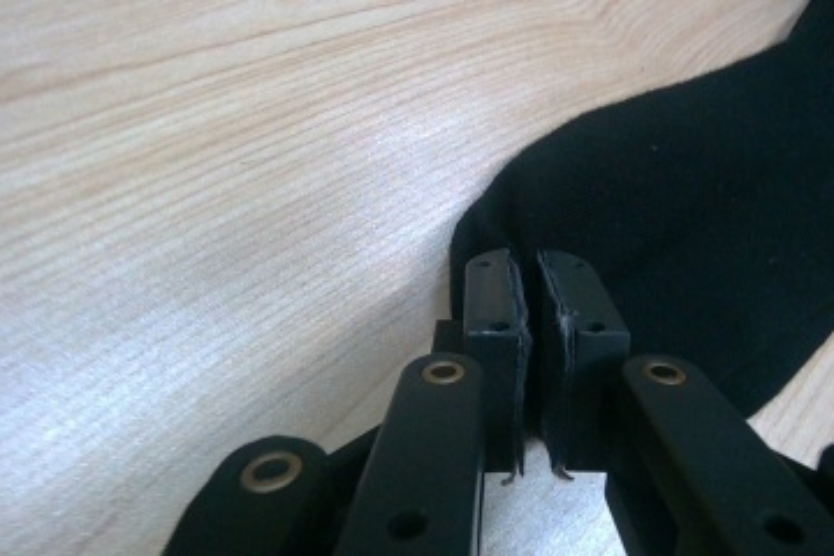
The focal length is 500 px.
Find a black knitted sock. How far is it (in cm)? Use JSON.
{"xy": [751, 191], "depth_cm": 14.8}
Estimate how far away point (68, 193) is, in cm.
10.4
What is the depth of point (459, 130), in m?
0.138
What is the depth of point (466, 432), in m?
0.060
